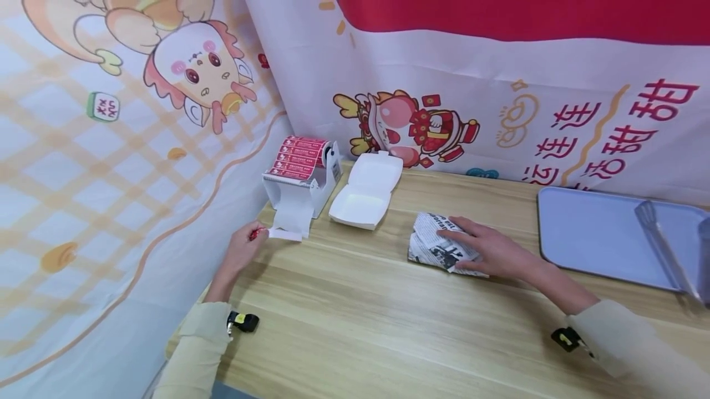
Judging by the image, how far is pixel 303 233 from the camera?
1.976ft

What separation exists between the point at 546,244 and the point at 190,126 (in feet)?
2.388

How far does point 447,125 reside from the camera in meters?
0.604

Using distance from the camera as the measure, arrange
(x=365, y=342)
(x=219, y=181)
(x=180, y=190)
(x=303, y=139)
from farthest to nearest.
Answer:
(x=303, y=139) → (x=219, y=181) → (x=180, y=190) → (x=365, y=342)

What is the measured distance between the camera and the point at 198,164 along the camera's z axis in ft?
1.731

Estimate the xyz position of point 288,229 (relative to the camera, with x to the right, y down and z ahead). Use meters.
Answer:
(-0.168, 0.079, 0.626)

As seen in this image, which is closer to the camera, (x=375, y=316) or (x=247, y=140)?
(x=375, y=316)

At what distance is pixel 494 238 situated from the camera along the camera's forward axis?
18.02 inches

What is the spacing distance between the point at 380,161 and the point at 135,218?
1.711 feet

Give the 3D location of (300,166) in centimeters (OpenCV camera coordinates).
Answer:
(-14.0, -8.4, 62.5)

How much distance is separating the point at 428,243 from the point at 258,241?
332 millimetres

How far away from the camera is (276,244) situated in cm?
60.1

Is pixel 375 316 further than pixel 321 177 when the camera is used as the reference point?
No

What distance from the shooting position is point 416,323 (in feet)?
1.556

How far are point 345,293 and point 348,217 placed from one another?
177 mm

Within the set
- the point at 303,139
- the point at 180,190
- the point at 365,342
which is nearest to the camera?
the point at 365,342

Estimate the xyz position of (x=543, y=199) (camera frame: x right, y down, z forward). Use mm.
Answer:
(410, 0, 599)

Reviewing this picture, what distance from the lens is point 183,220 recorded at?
529 millimetres

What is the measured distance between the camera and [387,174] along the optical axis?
66.9 cm

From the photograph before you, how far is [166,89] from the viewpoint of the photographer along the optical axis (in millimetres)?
434

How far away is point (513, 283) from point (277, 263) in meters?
0.478

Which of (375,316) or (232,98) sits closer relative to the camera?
(375,316)

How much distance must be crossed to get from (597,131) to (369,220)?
0.489 metres
